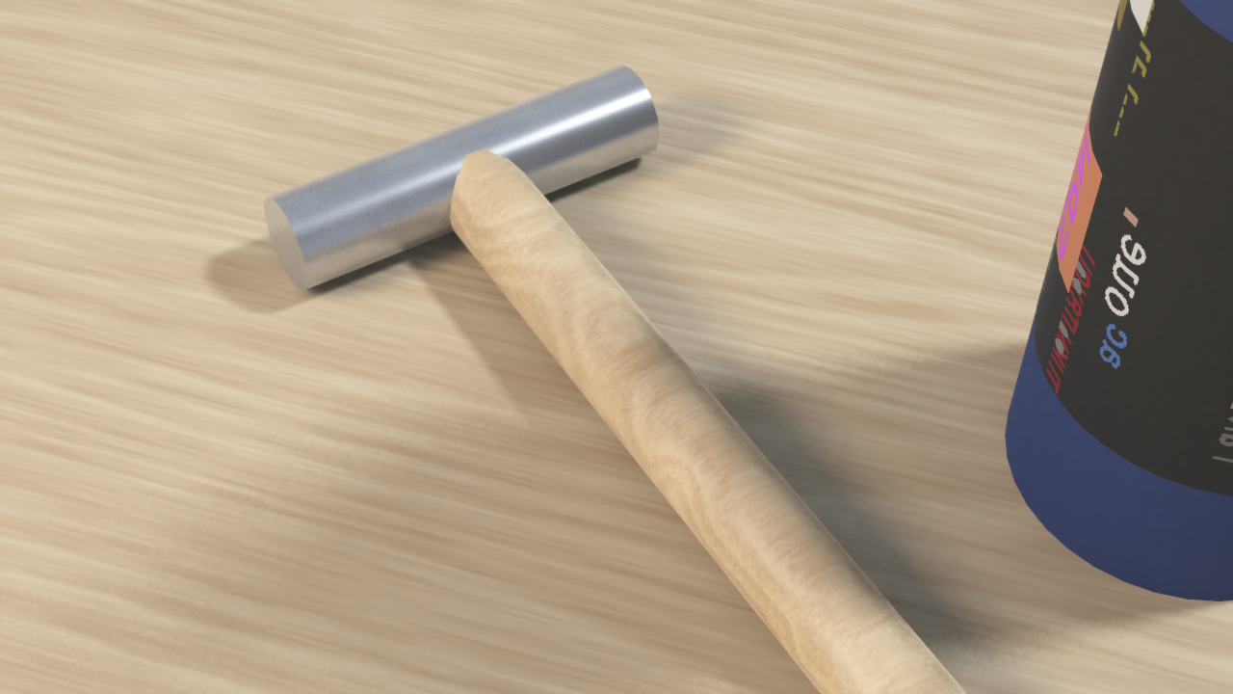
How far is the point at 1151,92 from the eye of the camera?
0.379 meters

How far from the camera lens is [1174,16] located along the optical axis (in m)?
0.365

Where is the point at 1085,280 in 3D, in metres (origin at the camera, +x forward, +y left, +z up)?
(0.422, -0.103, 0.015)

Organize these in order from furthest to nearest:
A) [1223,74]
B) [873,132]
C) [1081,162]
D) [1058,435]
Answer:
[873,132] > [1058,435] > [1081,162] > [1223,74]

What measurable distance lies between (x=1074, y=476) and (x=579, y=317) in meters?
0.127

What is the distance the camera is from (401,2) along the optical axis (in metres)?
0.606

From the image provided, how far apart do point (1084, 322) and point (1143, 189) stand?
0.045 m

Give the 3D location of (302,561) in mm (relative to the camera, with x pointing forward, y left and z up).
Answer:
(459, 75, -51)

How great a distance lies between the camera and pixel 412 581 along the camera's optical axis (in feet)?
1.497

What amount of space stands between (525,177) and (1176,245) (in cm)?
19.2

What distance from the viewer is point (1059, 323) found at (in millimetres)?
439

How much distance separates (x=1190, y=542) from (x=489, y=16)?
0.277 meters

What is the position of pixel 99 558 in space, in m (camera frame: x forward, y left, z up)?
(0.458, 0.123, -0.050)

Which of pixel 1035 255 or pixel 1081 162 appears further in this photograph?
pixel 1035 255

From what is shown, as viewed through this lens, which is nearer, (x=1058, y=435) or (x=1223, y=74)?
(x=1223, y=74)

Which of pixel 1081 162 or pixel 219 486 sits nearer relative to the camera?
pixel 1081 162

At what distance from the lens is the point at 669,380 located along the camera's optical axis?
0.468 metres

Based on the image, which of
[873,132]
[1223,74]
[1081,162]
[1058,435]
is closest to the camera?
[1223,74]

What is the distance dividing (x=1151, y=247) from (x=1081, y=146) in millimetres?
39

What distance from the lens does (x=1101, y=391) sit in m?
0.430

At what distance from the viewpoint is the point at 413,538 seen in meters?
0.465

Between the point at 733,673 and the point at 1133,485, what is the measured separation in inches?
3.98

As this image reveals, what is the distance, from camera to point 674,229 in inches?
21.25
